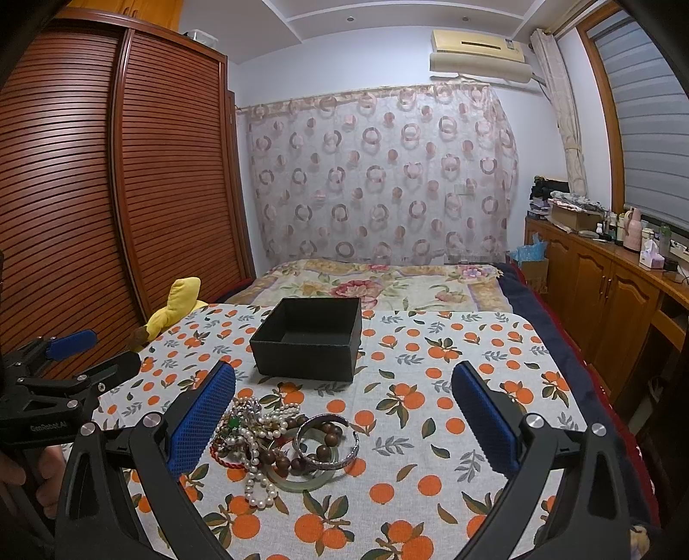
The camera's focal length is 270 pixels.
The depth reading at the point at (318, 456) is 0.21 metres.
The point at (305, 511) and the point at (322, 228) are 2.22 metres apart.
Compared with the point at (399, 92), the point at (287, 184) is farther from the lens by 0.48 metres.
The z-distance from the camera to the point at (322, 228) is 2.25 metres.
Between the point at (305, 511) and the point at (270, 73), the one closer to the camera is the point at (305, 511).
